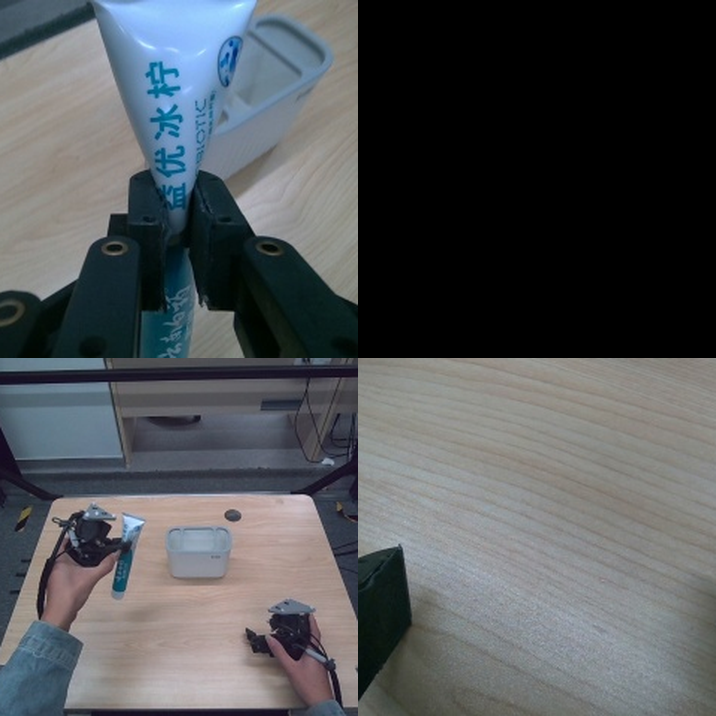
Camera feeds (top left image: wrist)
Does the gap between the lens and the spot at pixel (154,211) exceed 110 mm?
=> No.
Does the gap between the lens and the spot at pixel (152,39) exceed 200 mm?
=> No.
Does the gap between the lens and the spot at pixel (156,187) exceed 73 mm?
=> Yes.
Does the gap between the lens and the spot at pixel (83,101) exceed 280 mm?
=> Yes.
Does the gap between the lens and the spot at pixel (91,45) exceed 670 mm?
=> No.
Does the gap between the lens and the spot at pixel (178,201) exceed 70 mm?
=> Yes.
